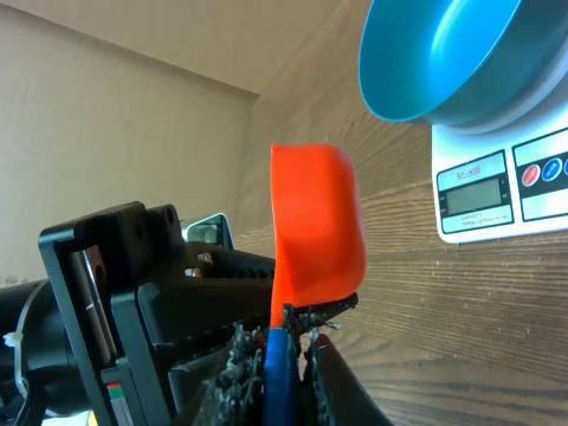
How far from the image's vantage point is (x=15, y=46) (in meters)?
0.803

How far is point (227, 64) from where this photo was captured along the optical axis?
882mm

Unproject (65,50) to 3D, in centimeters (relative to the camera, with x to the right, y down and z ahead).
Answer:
(-47.9, -35.7, 84.1)

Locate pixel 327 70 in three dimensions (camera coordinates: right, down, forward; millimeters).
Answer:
(74, -242, 651)

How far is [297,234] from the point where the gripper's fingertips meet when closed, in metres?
0.032

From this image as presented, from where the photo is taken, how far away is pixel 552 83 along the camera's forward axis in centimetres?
24.2

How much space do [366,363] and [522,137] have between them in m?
0.274

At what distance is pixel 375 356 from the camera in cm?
40.3

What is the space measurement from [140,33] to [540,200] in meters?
0.814

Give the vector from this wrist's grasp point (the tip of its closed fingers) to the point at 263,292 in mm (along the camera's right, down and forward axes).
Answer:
(-8, -5, 44)

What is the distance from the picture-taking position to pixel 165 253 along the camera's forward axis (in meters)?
0.166

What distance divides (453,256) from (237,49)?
0.673m

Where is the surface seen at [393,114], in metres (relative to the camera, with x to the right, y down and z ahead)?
(0.085, -0.077, 0.297)

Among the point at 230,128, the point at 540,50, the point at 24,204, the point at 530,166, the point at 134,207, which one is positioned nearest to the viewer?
the point at 134,207

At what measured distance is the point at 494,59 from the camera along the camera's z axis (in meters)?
0.211

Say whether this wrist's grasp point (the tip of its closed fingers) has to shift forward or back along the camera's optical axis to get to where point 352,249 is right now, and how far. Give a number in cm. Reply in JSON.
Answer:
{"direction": "forward", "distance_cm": 1.9}

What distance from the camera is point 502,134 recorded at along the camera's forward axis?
0.923 ft

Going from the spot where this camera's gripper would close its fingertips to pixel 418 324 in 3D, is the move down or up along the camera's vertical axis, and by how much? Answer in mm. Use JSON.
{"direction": "down", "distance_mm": 70}

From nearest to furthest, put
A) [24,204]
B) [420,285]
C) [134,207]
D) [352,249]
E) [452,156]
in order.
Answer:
[352,249] → [134,207] → [452,156] → [420,285] → [24,204]

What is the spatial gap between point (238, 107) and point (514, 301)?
2.862ft

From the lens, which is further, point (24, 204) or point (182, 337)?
point (24, 204)

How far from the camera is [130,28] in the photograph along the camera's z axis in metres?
0.790

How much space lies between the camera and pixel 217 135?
3.262 ft

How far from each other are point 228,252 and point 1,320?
88 millimetres

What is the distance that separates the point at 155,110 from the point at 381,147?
64.8cm

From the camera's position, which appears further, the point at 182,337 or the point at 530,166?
the point at 530,166

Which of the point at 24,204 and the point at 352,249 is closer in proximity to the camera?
the point at 352,249
